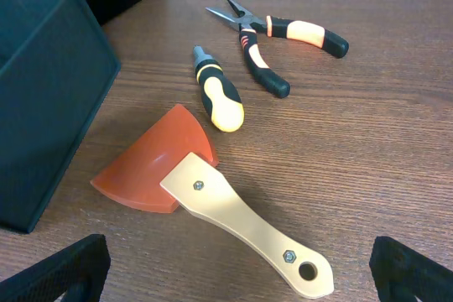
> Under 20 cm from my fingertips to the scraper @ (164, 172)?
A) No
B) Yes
B
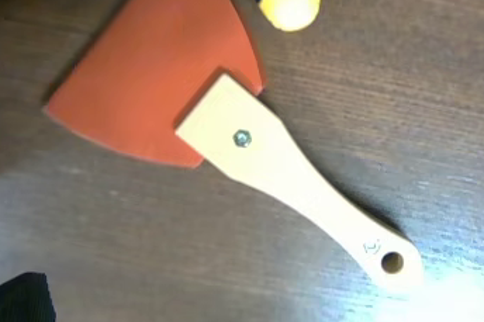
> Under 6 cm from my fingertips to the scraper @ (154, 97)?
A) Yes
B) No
B
